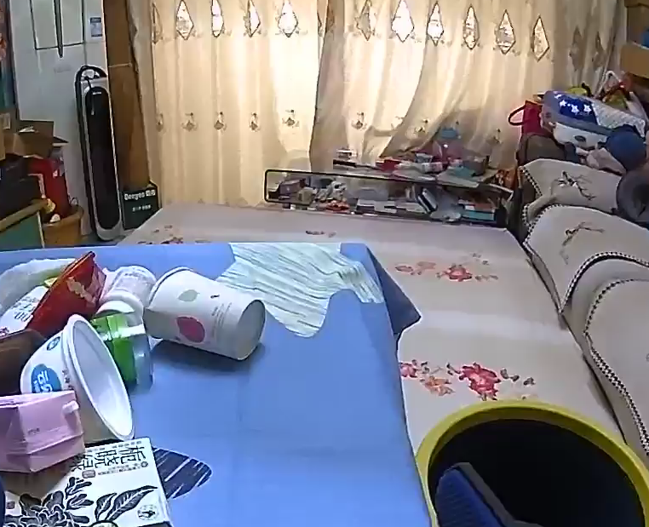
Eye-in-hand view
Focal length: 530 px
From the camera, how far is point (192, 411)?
Point (192, 411) sits about 37.2 cm away.
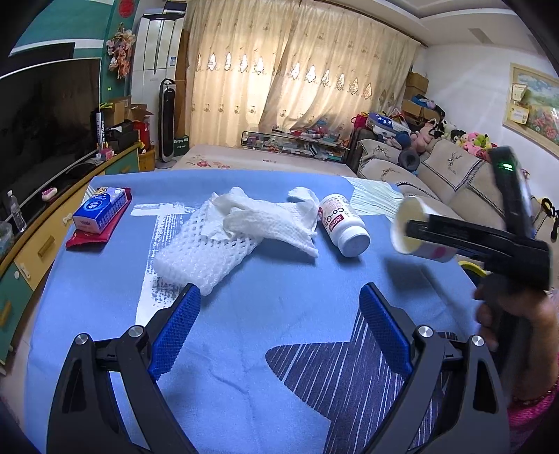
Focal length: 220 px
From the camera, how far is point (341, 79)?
Point (341, 79) sits about 215.9 cm away.
